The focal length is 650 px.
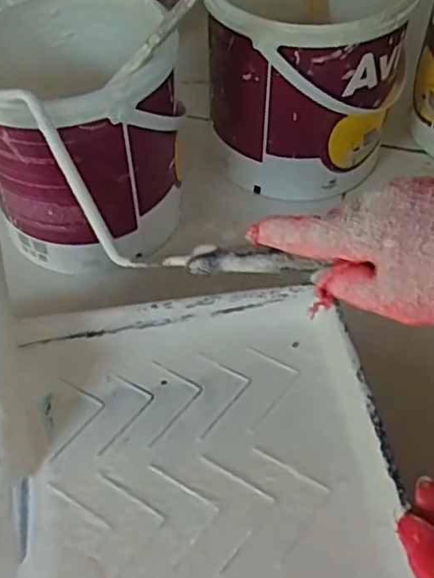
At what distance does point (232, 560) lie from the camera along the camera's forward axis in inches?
16.41

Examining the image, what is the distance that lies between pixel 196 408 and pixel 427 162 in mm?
374

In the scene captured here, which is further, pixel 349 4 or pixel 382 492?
pixel 349 4

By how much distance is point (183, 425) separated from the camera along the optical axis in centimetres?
47.1

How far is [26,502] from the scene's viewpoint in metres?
0.453

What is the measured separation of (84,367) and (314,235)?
225 mm

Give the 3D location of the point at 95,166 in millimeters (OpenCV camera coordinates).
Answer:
(-94, -95, 492)

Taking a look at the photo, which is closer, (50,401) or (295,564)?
(295,564)

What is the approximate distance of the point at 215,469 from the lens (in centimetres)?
45.0

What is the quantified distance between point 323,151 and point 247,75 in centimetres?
10.5

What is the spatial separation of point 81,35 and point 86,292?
238 mm

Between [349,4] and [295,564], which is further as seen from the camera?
[349,4]

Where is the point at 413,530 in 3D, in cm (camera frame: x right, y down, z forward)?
(10.6, 13.0, 37.8)

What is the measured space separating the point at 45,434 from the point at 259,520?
0.526 ft

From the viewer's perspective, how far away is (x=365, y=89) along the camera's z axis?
0.548 meters

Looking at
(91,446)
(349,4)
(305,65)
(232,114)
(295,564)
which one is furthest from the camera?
(349,4)

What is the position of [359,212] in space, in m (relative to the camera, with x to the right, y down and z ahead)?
(0.075, -0.041, 0.345)

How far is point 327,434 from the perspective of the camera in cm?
46.1

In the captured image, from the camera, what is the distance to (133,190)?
0.526 meters

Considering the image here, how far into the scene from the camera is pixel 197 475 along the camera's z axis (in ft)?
1.474

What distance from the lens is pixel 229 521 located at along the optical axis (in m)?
0.430

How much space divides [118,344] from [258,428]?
12.2 centimetres

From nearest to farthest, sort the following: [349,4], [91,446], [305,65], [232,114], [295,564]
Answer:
[295,564]
[91,446]
[305,65]
[232,114]
[349,4]
